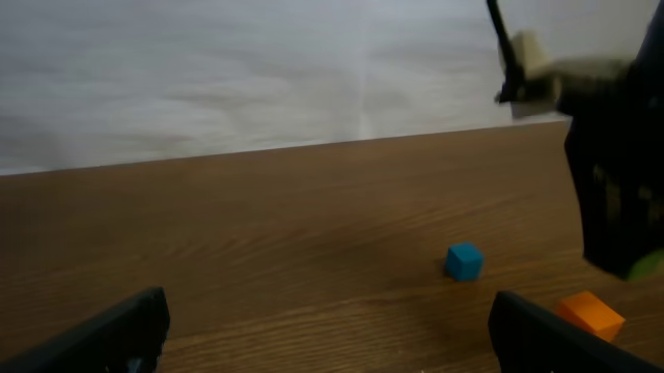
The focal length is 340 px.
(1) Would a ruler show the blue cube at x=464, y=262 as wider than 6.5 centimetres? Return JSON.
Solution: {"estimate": false}
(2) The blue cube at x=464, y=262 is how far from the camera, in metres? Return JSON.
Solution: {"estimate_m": 0.340}
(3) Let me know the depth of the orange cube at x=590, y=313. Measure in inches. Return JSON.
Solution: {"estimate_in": 9.1}
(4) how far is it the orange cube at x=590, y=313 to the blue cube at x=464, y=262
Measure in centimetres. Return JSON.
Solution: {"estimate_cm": 11.7}
